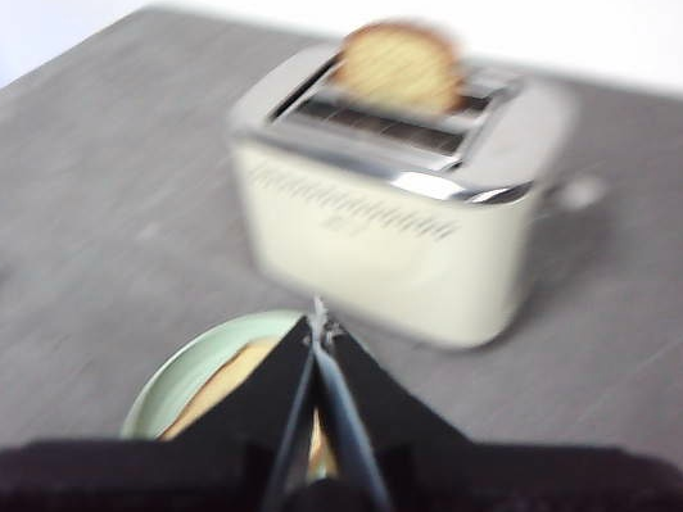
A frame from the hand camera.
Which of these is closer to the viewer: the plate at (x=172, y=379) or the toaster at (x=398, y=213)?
the toaster
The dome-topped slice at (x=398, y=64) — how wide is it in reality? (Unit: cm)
approximately 6.7cm
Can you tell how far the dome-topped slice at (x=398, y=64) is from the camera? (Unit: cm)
approximately 45.2cm
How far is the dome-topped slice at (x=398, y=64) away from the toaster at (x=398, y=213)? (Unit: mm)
approximately 127mm
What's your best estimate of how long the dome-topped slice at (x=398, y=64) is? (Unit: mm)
approximately 104mm
